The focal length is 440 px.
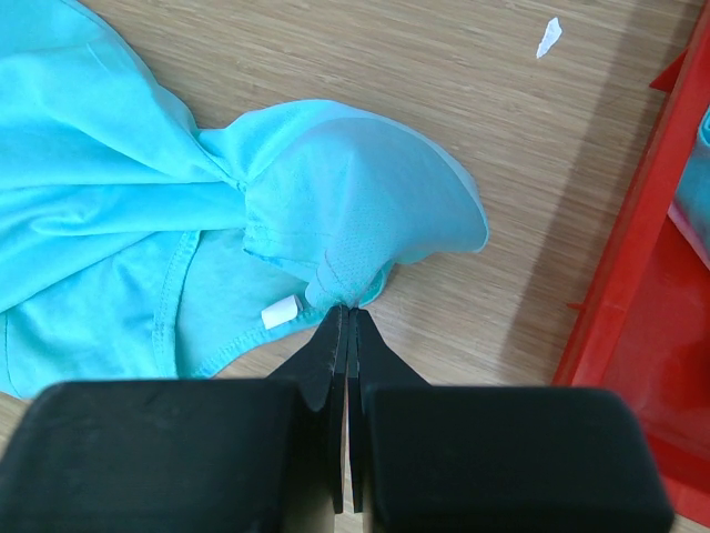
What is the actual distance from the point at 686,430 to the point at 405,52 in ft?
0.979

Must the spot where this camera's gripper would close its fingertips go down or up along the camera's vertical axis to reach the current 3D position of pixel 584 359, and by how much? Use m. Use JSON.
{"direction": "down", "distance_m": 0.025}

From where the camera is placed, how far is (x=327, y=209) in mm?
184

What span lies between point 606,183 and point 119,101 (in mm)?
322

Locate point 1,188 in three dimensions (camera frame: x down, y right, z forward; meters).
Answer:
(-0.055, -0.252, 0.306)

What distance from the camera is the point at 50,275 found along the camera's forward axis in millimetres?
316

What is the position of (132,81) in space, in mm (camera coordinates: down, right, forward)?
(-123, -149, 287)

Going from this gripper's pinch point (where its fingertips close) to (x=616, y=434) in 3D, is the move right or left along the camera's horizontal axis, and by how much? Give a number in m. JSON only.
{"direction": "right", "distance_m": 0.022}

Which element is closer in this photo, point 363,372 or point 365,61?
point 363,372

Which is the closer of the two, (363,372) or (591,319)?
(363,372)

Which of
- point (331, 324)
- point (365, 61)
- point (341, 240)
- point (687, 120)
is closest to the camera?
point (331, 324)

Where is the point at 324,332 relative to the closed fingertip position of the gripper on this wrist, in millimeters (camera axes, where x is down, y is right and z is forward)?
(0, -6, -32)

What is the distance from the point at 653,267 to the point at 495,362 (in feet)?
0.370

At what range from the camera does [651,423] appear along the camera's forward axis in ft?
0.857

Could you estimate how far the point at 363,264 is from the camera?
0.571 feet

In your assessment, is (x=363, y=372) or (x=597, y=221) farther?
(x=597, y=221)

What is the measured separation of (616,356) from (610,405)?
0.274 m

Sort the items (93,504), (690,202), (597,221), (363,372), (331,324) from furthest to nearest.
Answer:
1. (597,221)
2. (690,202)
3. (331,324)
4. (363,372)
5. (93,504)

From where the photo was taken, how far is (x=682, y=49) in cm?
27.1

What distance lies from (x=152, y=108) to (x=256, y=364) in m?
0.183

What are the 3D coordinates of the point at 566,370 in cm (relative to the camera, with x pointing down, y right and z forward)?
(5.1, 10.2, 20.9)

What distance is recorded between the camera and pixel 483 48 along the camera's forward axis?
29.1 centimetres

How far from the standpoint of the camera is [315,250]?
194mm

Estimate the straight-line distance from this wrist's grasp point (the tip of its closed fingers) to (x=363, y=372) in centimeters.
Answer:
6.1

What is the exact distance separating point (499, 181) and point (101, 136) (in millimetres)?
267

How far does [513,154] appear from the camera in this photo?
28.4 centimetres

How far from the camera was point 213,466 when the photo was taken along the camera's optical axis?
0.031 meters
